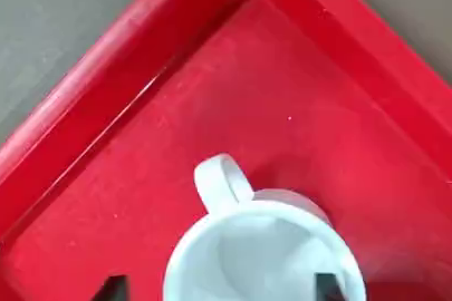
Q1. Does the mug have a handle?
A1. Yes, it does.

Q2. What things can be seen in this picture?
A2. A white mug on a red tray, a grey surface, and dark gripper tips at the bottom edge.

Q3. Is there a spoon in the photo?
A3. No, there isn't.

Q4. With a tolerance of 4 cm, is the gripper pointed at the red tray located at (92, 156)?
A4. No.

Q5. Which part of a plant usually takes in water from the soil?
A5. The roots

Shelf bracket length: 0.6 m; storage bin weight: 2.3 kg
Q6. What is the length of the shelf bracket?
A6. 0.6 m

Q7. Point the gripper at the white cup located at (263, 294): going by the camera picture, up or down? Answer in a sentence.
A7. Pointing the TCP at the white cup located at (263, 294) means moving it in the image down.

